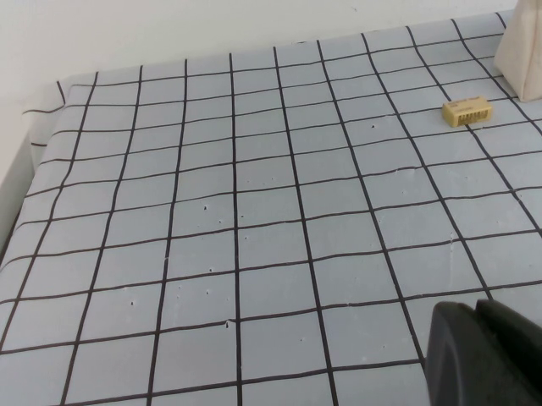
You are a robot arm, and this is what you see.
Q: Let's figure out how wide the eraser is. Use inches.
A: 0.9
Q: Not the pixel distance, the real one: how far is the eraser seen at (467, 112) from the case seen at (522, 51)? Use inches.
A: 2.7
